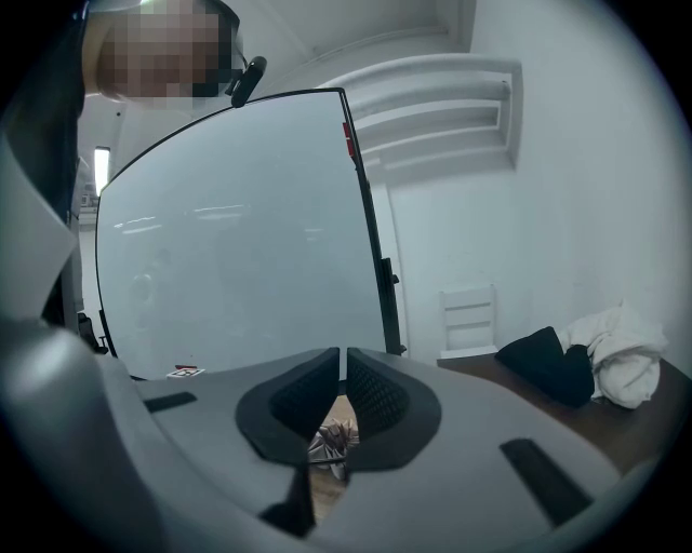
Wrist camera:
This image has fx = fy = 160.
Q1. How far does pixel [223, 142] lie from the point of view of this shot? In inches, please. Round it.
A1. 13 inches

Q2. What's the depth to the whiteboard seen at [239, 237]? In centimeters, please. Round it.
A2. 36 centimeters

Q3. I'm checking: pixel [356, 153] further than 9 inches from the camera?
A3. Yep

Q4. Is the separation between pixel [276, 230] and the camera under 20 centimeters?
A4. Nope

